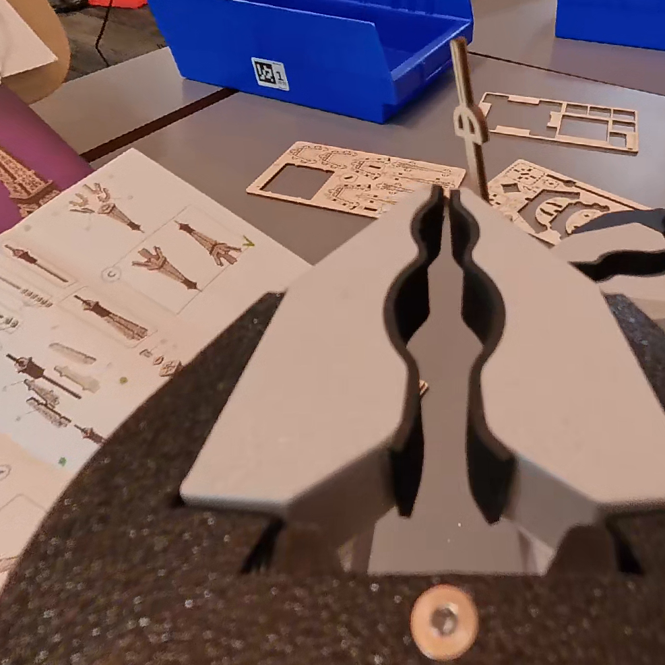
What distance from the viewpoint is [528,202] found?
410 millimetres

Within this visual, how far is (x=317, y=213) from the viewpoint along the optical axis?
0.431 m

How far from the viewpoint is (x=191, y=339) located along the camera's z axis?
0.332 meters

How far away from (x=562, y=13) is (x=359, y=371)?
0.774 metres

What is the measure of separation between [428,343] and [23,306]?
0.710 ft

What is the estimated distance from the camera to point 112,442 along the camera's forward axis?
81mm

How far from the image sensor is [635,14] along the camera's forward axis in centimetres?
59.8

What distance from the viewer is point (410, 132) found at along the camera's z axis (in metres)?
0.505

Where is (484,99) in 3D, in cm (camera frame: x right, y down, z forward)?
(16.5, -25.6, 54.3)

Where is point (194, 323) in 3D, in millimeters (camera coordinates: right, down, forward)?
(-74, -9, 338)

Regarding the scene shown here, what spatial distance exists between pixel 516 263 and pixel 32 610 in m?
0.082

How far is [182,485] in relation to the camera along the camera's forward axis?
0.075 meters

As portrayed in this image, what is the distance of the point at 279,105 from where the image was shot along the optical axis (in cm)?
56.9
